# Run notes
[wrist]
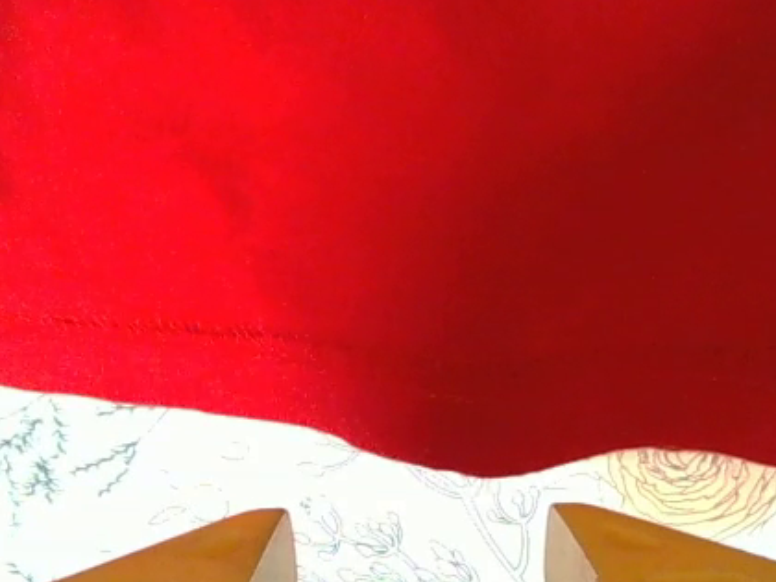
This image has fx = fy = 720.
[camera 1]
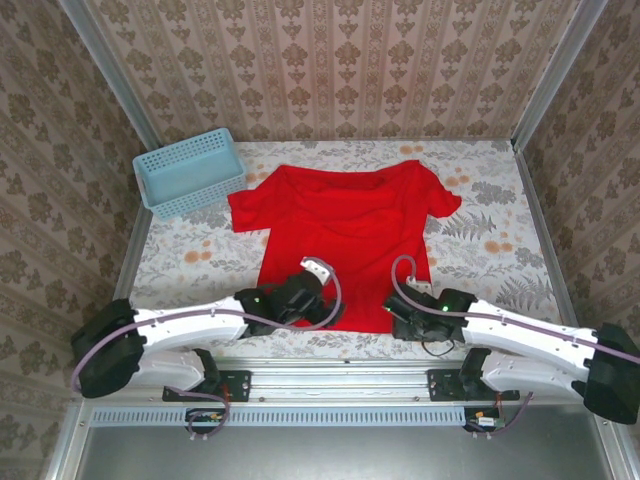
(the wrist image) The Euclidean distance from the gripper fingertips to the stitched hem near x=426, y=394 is 4 cm.
